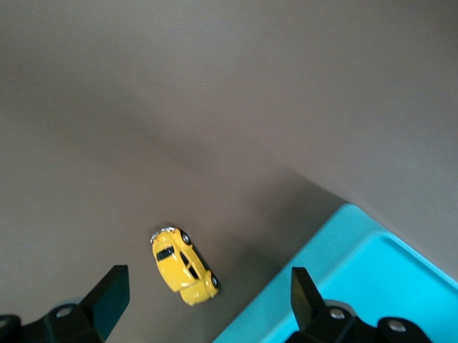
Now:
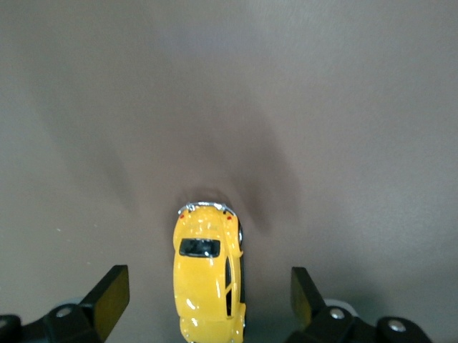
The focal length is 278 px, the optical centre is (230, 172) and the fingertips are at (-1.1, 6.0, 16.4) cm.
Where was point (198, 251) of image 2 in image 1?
[166, 255]
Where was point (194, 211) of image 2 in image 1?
[156, 237]
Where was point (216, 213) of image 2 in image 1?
[167, 233]
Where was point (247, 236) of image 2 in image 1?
[190, 235]
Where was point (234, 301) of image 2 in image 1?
[197, 271]
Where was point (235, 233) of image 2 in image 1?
[180, 238]
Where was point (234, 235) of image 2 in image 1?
[180, 239]
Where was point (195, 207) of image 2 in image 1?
[157, 235]
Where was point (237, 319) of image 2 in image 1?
[206, 279]
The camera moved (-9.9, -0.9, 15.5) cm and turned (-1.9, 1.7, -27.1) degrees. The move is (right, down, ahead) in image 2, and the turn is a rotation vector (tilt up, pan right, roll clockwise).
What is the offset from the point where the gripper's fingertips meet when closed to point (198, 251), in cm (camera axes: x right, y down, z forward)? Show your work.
In image 1: (166, 255)
Lens distortion: small
With the camera's turn undone = (166, 255) rotated by (1.9, -1.7, 27.1) degrees = (129, 206)
Disparity in x = 129 − 198 = -69 px
Pixels from centre = 129 − 230 = -101 px
Depth = (focal length × move right − pixels from centre × move ahead) ÷ disparity = (278 × (-9.9) − (-101) × 15.5) ÷ (-69) = (-2752.2 − (-1565.5)) ÷ (-69) = -1186.7 ÷ (-69) = 17.2 cm
Right of the camera = (x − centre x) × depth ÷ focal length = (198 − 230) × 17.2 ÷ 278 = -2.0 cm
Down from the camera = (y − centre y) × depth ÷ focal length = (251 − 172) × 17.2 ÷ 278 = 4.9 cm
From the fingertips = (right, down, depth) − fingertips = (-2.0, 4.9, 17.2) − (-1.1, 6.0, 16.4) = (-0.9, -1.1, 0.8) cm
Between the fingers? maybe
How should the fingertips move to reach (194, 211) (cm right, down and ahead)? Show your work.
In image 1: (156, 237)
Lens distortion: small
With the camera's turn undone = (156, 237) rotated by (1.9, -1.7, 27.1) degrees = (128, 185)
Disparity in x = 128 − 194 = -66 px
Pixels from centre = 128 − 230 = -102 px
Depth = (focal length × move right − pixels from centre × move ahead) ÷ disparity = (278 × (-9.9) − (-102) × 15.5) ÷ (-66) = (-2752.2 − (-1581)) ÷ (-66) = -1171.2 ÷ (-66) = 17.7 cm
Right of the camera = (x − centre x) × depth ÷ focal length = (194 − 230) × 17.7 ÷ 278 = -2.3 cm
Down from the camera = (y − centre y) × depth ÷ focal length = (211 − 172) × 17.7 ÷ 278 = 2.5 cm
From the fingertips = (right, down, depth) − fingertips = (-2.3, 2.5, 17.7) − (-1.1, 6.0, 16.4) = (-1.2, -3.5, 1.3) cm
Between the fingers? no
